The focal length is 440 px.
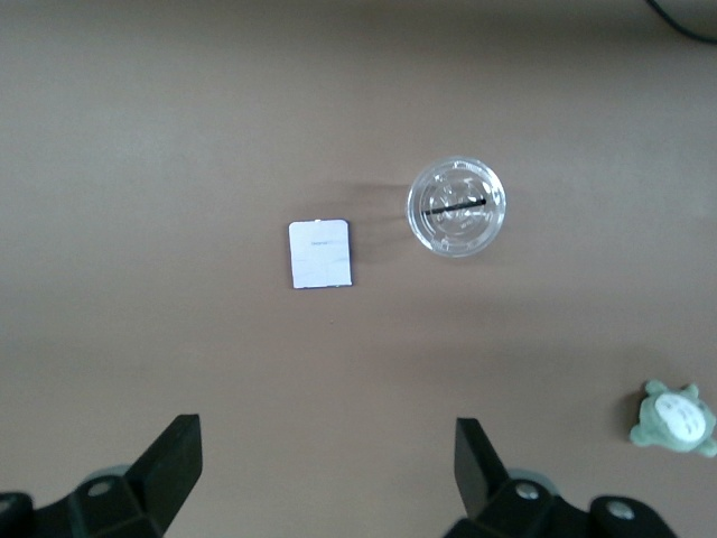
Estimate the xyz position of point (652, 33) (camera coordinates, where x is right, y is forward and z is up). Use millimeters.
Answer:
(372, 548, 303)

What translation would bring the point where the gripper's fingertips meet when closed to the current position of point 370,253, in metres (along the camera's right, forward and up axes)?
(0.022, 0.405, 0.082)

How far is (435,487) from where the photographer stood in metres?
0.619

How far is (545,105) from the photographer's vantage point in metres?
0.554

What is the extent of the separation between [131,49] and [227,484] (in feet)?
1.899

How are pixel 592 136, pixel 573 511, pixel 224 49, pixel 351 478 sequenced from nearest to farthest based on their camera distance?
pixel 573 511, pixel 224 49, pixel 592 136, pixel 351 478

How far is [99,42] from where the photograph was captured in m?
0.515

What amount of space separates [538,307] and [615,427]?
0.719 ft

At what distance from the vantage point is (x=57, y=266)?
0.548 metres

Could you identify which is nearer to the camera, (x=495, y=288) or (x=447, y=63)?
(x=447, y=63)

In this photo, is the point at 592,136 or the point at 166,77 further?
the point at 592,136

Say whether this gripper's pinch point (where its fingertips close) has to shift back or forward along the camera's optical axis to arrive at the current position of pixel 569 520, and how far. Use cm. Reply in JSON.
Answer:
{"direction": "back", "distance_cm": 6.4}

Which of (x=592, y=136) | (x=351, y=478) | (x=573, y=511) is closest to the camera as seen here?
(x=573, y=511)

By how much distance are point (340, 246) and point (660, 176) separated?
0.438 metres

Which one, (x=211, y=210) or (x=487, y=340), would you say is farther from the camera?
(x=487, y=340)

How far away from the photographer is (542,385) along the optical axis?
60.6 centimetres

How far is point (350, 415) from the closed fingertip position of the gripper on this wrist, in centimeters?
45.5

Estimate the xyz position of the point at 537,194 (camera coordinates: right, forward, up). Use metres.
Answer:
(0.232, 0.569, 0.101)

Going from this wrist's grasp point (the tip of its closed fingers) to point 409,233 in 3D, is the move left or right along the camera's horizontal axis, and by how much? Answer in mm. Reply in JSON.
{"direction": "right", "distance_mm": 74}

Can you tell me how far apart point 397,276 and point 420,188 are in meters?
0.173

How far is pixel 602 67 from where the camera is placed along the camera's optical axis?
55.1cm

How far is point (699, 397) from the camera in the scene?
0.622 m

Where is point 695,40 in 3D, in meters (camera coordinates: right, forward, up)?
(0.428, 0.553, 0.295)

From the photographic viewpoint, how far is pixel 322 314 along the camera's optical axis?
0.576 m

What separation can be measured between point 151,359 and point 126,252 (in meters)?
0.144

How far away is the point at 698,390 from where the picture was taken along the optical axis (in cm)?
61.1

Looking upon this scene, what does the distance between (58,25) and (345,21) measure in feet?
1.117
